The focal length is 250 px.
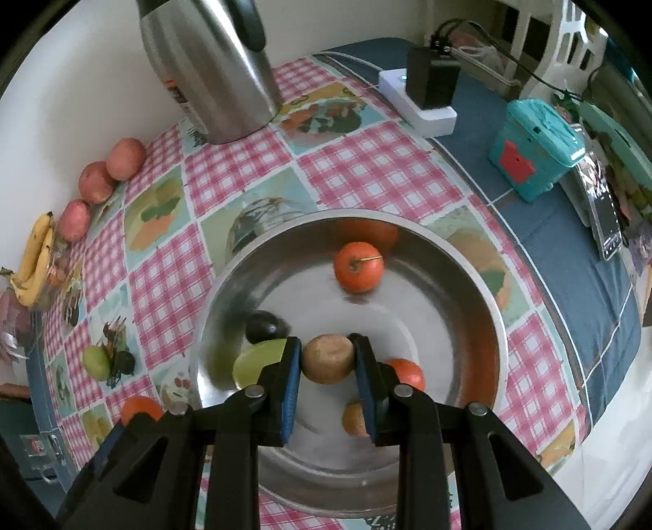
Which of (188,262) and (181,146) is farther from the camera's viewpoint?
(181,146)

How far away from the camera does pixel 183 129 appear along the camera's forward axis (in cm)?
29.8

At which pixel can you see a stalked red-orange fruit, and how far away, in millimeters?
(359, 267), 167 millimeters

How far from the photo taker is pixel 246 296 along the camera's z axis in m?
0.193

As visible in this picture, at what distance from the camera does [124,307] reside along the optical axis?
0.228 meters

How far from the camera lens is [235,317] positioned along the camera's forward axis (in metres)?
0.190

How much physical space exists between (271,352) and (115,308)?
23.8 cm

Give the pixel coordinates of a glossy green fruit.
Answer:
(259, 361)

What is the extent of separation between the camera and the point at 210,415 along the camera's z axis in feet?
0.223

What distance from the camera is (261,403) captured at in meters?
0.071

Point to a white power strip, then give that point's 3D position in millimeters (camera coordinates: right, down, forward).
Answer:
(435, 122), at (113, -163, 202)

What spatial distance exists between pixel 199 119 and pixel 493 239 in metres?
0.338

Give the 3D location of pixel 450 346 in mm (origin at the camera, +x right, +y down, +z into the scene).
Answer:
(94, 50, 168)

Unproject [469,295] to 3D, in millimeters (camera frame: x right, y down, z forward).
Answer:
(101, 11, 155)

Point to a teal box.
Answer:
(534, 151)

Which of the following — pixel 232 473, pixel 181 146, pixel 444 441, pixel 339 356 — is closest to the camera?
pixel 232 473

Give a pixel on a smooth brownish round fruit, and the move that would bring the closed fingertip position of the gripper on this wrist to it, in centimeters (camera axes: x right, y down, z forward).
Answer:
[328,359], offset (0.0, -0.3, -2.8)

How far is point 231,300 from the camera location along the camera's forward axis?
0.186 meters

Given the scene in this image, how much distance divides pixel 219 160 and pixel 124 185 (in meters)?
0.208

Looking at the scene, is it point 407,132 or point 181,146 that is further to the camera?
point 181,146

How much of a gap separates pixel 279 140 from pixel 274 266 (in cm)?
15.6

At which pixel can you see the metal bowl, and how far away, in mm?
(485, 326), 146 mm

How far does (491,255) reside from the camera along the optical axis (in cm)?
18.2
